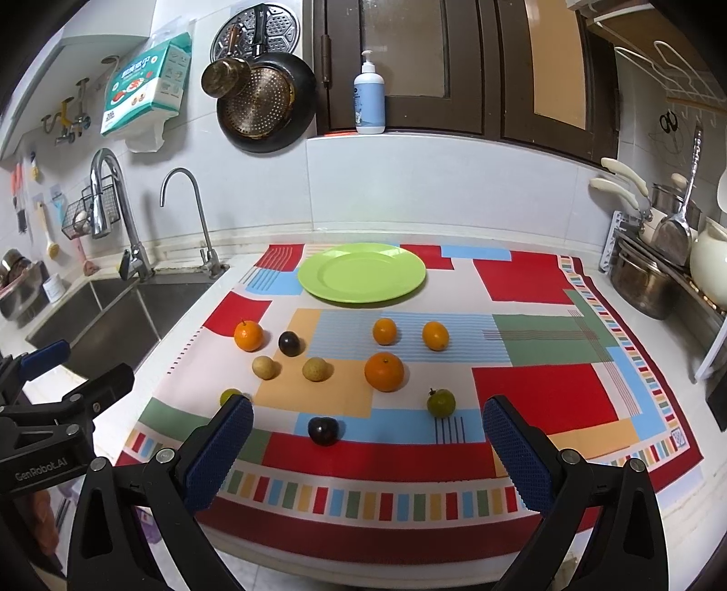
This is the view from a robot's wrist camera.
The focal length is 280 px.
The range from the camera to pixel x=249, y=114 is 0.404 meters.
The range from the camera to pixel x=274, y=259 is 0.552 meters.
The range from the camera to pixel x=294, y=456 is 0.223 meters.
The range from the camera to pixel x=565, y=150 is 0.452 meters.
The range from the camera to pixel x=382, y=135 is 0.457 meters.
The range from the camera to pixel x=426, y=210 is 0.538 meters.
